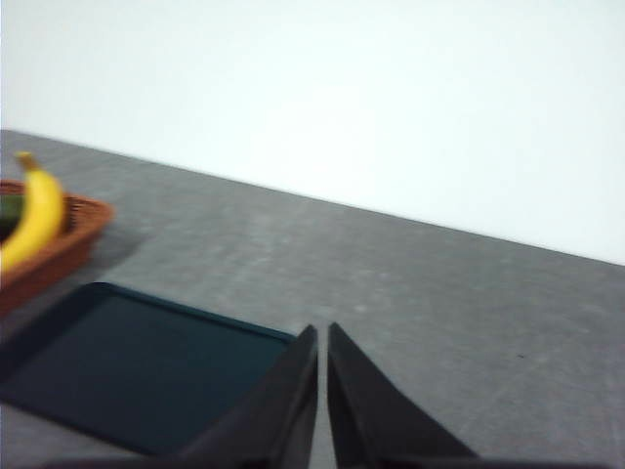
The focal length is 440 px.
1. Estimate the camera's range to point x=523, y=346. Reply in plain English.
The distance between the lens and point x=523, y=346 is 20.1 in.
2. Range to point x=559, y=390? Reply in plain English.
The distance from the camera to point x=559, y=390 is 18.0 in.
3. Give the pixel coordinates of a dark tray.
x=138, y=366
